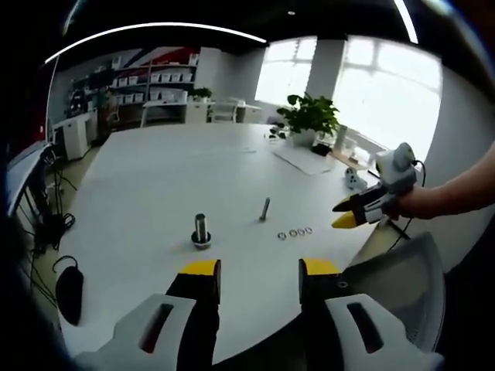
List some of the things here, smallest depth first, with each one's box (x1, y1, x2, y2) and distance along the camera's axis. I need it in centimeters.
1. green potted plant: [271, 94, 340, 146]; 91.0 cm
2. green potted plant: [190, 87, 212, 102]; 276.5 cm
3. white chair: [210, 102, 237, 123]; 284.0 cm
4. white storage bin: [150, 73, 160, 83]; 318.8 cm
5. white storage bin: [134, 93, 144, 103]; 321.0 cm
6. white storage bin: [161, 73, 171, 83]; 336.0 cm
7. white storage bin: [150, 91, 160, 100]; 346.0 cm
8. white storage bin: [182, 73, 193, 83]; 371.5 cm

